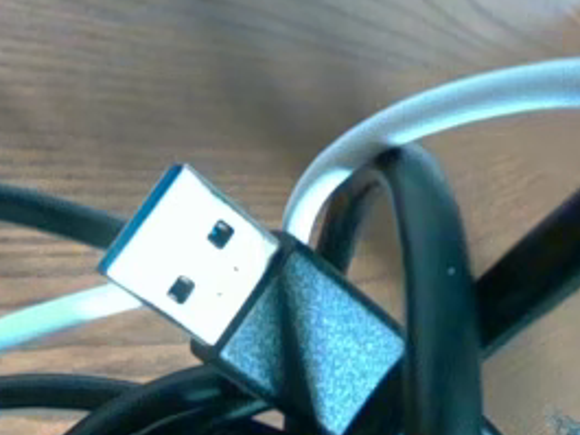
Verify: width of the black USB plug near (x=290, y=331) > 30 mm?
no

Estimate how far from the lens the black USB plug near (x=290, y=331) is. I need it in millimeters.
86 mm

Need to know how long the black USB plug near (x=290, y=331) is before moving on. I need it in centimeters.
3 cm

